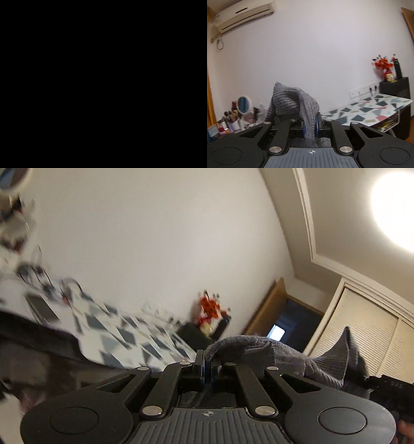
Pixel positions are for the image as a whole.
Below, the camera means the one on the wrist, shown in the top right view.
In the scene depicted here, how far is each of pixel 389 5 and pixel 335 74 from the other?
5.709 ft

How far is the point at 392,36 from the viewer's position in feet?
4.687

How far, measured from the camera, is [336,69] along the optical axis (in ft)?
4.415

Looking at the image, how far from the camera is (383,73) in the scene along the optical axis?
4.490ft

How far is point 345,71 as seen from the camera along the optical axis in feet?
4.446

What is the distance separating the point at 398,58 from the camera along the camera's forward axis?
144.0cm

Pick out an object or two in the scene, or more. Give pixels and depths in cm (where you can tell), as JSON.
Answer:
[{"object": "grey knitted garment", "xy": [291, 101]}, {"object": "round mirror", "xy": [243, 104]}, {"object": "black cabinet", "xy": [395, 89], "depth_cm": 112.6}]

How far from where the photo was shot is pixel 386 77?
131.0cm

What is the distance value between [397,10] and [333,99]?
207.0 cm

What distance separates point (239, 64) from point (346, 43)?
132.7 centimetres

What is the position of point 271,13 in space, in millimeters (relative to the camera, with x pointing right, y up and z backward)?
(-500, 903, -1275)

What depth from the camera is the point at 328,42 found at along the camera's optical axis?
1334 millimetres

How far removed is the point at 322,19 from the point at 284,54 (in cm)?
64.0

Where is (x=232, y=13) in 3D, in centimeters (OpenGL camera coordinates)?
(-98.9, 89.7, -107.1)

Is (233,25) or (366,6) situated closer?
(233,25)

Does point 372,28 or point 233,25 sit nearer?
point 233,25

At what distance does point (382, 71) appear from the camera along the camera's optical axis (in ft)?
4.598
